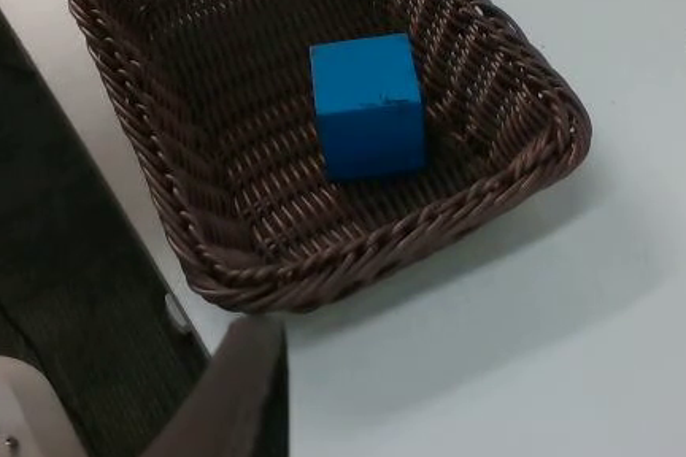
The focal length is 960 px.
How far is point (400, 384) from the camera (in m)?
0.419
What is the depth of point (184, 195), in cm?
42.9
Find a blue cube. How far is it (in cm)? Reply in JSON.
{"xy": [367, 105], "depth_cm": 44.9}
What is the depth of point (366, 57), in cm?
47.1
